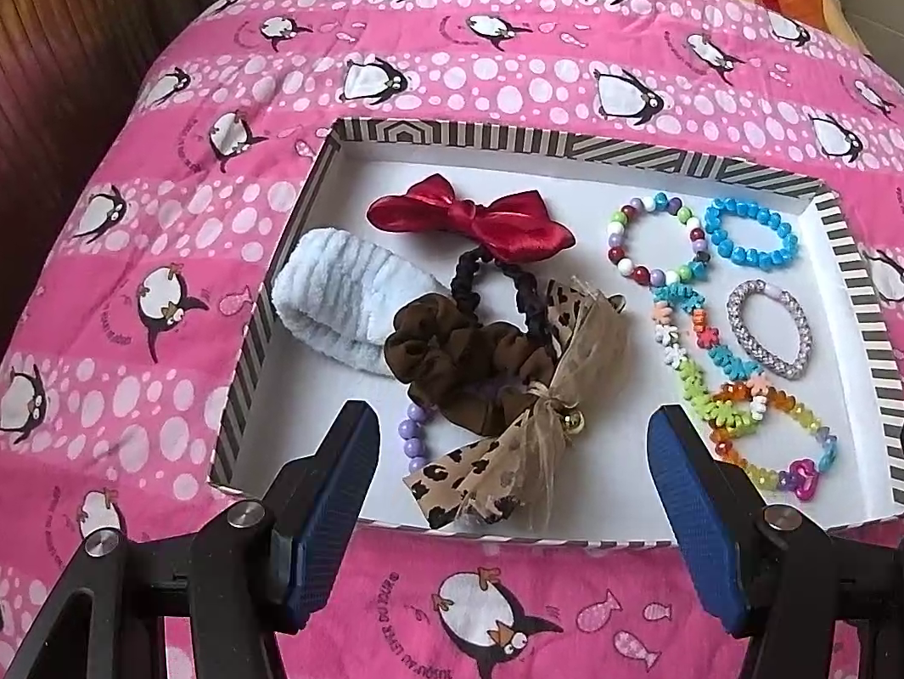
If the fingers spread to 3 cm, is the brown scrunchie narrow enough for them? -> Nope
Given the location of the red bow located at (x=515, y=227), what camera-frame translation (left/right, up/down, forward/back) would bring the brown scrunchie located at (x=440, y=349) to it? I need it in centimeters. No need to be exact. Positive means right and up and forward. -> (+3, +6, +6)
